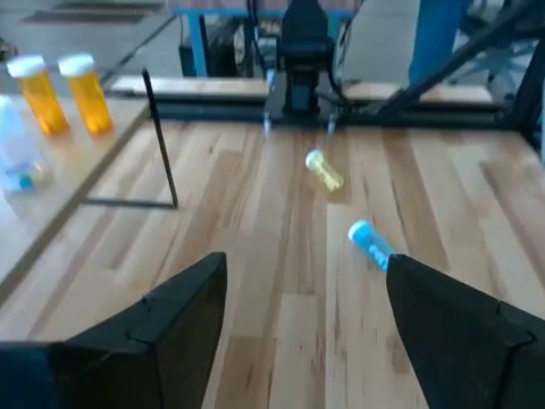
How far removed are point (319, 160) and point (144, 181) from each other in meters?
0.250

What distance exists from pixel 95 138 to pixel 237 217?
0.191 meters

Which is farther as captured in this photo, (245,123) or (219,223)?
(245,123)

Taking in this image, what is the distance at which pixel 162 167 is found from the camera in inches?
21.74

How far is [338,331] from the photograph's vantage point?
0.340 metres

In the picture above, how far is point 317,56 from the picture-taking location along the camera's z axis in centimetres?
56.0

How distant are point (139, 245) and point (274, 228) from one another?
0.159 m

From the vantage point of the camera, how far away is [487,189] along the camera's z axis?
0.492 meters

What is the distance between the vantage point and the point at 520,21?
1.622 feet

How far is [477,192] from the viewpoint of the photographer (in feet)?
1.594

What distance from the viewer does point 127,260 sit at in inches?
16.28

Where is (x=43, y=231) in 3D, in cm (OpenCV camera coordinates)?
(-15.0, 1.8, 24.3)

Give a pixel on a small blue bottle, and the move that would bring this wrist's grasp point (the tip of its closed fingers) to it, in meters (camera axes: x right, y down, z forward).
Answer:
(371, 245), offset (0.097, 0.026, 0.292)

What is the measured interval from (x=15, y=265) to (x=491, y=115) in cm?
67.8

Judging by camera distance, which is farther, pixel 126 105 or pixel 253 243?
pixel 253 243

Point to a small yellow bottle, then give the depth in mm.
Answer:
(325,172), 510 mm

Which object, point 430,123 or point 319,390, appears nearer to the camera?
point 319,390

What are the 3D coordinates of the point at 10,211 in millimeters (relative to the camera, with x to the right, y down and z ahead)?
(-181, 5, 256)

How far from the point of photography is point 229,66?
7.238ft
